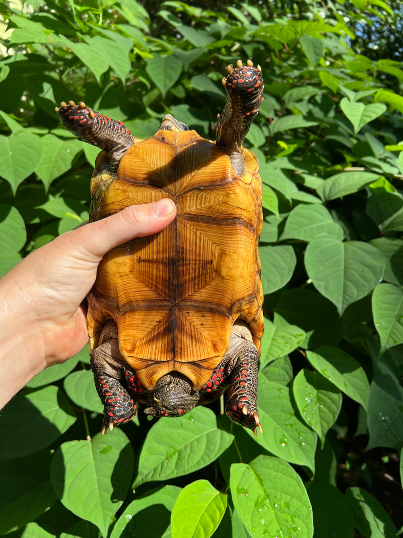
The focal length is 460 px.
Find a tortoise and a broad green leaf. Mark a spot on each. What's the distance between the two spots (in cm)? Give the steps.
Tortoise: at (182, 267), depth: about 29.1 cm
Broad green leaf: at (181, 446), depth: about 31.4 cm
Difference across the image: about 12.2 cm
Depth difference = 31.4 - 29.1 = 2.3 cm
Distance = sqrt(difference across the image^2 + depth difference^2) = sqrt(12.2^2 + 2.3^2) = 12.4 cm
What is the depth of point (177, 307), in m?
0.296
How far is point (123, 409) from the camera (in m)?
0.299
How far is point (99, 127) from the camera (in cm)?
30.8
